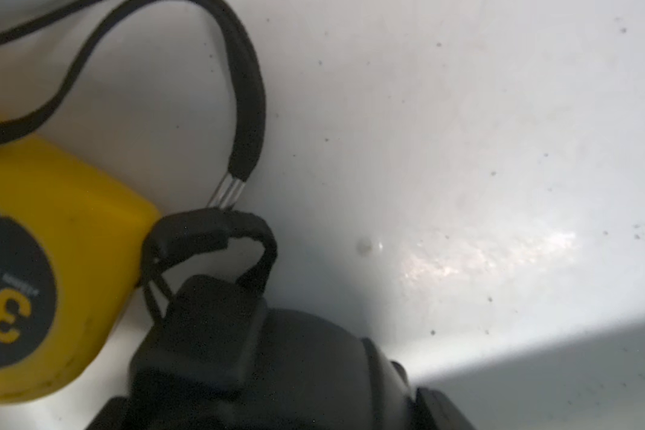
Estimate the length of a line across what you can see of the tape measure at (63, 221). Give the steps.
Physical span ≈ 6.9 cm
Edge pixels: (14, 26), (97, 352)
Span in the image = √((97 - 14)² + (352 - 26)²) = 336 px
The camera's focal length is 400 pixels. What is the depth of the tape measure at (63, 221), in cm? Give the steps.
Distance = focal length × physical span / span in the image = 400 × 6.9 / 336 = 8.2 cm
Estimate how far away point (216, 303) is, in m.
0.084
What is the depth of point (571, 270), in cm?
10.1
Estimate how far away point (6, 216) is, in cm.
7.8
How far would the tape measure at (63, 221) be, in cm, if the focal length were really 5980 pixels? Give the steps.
Distance = focal length × physical span / span in the image = 5980 × 6.9 / 336 = 122.8 cm
